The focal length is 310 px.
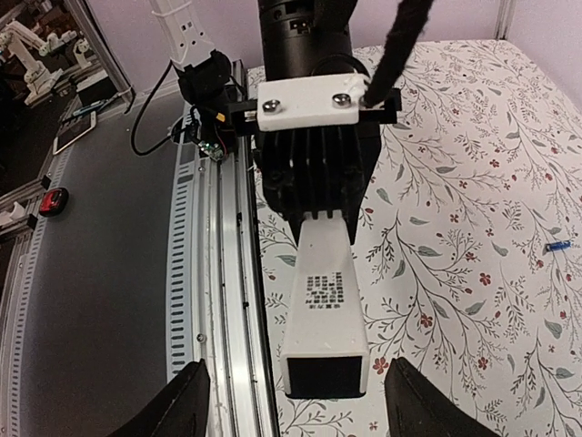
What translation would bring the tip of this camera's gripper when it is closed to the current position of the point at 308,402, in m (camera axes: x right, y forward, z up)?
(0.017, 0.205, -0.150)

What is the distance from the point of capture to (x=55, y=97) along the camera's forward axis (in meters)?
0.874

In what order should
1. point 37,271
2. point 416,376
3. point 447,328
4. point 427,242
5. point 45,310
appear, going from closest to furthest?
1. point 416,376
2. point 447,328
3. point 427,242
4. point 45,310
5. point 37,271

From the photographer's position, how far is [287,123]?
10.5cm

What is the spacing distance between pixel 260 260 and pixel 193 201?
0.152 metres

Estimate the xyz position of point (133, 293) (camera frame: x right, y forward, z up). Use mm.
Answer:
(-230, 401, -111)

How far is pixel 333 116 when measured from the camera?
104 mm

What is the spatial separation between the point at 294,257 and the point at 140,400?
0.280 m

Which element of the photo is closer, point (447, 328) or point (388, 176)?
point (447, 328)

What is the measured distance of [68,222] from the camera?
0.503 metres

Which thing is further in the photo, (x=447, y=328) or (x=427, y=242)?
(x=427, y=242)

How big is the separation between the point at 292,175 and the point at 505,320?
352mm

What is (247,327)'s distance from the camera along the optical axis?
14.01 inches

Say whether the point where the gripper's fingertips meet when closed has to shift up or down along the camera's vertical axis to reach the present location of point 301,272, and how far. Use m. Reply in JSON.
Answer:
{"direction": "up", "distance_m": 0.031}

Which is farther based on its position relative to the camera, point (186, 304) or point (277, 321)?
point (186, 304)

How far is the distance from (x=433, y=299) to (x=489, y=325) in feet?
0.262

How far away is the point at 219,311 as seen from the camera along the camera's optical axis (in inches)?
14.55

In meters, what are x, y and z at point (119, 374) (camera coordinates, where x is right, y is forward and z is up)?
(-0.234, 0.340, -0.214)

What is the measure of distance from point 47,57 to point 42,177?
0.657 m

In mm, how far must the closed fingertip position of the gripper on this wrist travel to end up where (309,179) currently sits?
65

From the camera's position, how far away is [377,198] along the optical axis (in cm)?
41.9

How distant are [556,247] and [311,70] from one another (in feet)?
1.346

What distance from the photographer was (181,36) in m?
0.372

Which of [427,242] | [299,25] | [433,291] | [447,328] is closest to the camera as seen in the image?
[299,25]

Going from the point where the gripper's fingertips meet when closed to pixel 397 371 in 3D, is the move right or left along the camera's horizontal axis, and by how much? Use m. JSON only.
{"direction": "right", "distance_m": 0.031}

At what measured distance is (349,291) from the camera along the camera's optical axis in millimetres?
110

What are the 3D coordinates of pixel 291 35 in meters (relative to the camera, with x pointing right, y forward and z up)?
(0.000, 0.156, 0.103)
